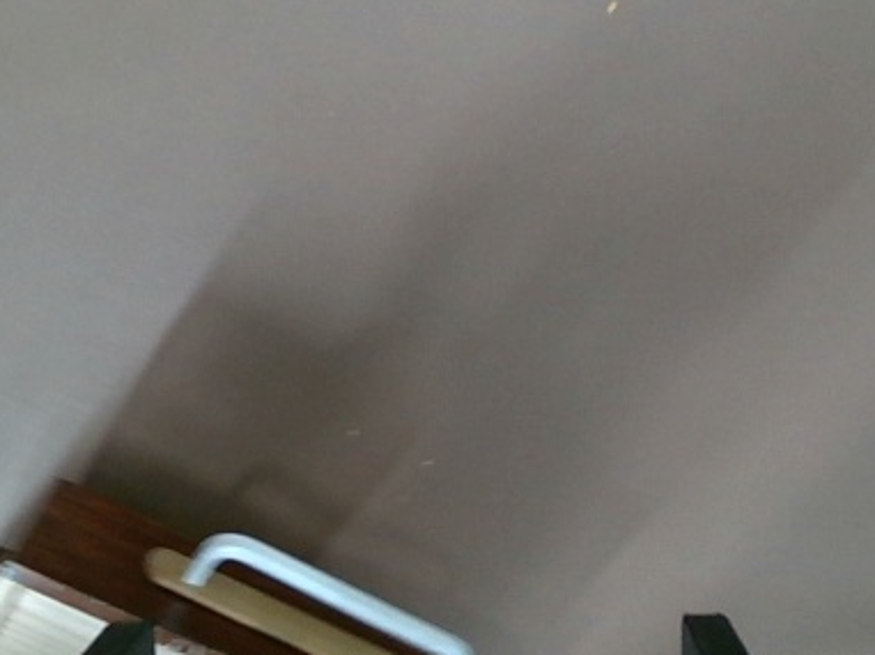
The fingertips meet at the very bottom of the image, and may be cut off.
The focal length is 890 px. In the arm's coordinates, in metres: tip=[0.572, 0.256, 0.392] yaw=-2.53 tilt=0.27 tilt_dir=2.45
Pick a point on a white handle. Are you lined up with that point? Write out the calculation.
White handle: at (230, 545)
Going straight down, the gripper lands at: (403, 165)
Error right in the picture ≈ -0.096 m
Error up in the picture ≈ -0.159 m
Picture right, in the arm's axes = (cos(yaw), sin(yaw)) = (cos(-2.53), sin(-2.53)) = (-0.819, -0.574)
Picture up, in the arm's axes = (-sin(yaw), cos(yaw)) = (0.574, -0.819)
Move = error right × picture right + error up × picture up = -0.096 × (-0.819, -0.574) + (-0.159) × (0.574, -0.819) = (-0.013, 0.185) m
Goal = tip + move = (0.572, 0.256) + (-0.013, 0.185) = (0.559, 0.441) m
Distance to move = √((-0.013)² + 0.185²) = 0.185 m
Lined up (within 0.02 m)? 0.185 ≥ 0.02, so no
